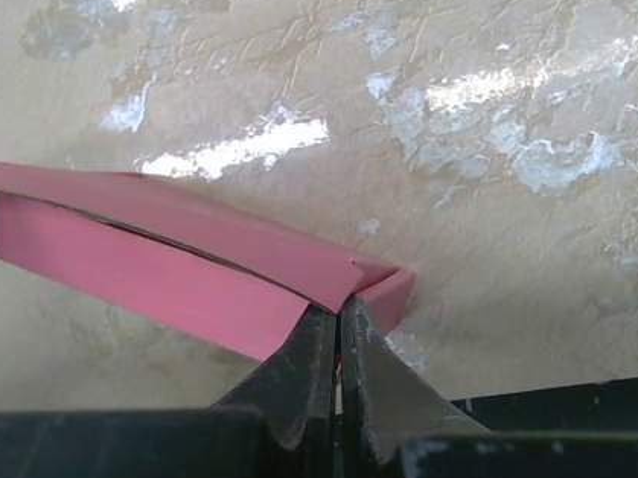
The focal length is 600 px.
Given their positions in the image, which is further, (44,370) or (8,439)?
(44,370)

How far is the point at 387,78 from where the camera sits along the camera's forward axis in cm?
22.5

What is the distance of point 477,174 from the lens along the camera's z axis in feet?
0.714

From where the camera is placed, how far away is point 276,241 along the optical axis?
169mm

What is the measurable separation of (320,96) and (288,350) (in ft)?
0.486

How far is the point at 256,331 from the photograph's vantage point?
0.167 m

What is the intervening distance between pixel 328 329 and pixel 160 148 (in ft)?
0.537

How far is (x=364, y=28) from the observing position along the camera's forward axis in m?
0.227

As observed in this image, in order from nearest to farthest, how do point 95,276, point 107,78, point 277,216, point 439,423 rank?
point 439,423 → point 95,276 → point 277,216 → point 107,78

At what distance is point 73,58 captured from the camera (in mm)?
268

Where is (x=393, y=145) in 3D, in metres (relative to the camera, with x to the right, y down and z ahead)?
(0.028, -0.035, 0.226)

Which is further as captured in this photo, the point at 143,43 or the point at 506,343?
the point at 143,43

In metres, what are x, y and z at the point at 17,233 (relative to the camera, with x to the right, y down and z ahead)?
(-0.091, -0.002, 0.184)

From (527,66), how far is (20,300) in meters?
0.245

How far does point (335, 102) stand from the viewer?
0.762 ft

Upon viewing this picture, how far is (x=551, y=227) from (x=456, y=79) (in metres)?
0.064

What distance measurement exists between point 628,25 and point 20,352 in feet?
0.956

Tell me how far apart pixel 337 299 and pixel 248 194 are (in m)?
0.106

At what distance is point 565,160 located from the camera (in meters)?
0.208

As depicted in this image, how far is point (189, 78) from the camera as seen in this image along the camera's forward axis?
0.251 metres

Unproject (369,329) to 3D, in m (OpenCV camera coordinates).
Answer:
(0.010, 0.018, 0.119)

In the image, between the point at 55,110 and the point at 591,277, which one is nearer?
the point at 591,277

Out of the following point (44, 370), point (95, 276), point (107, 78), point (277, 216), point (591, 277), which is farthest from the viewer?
point (44, 370)
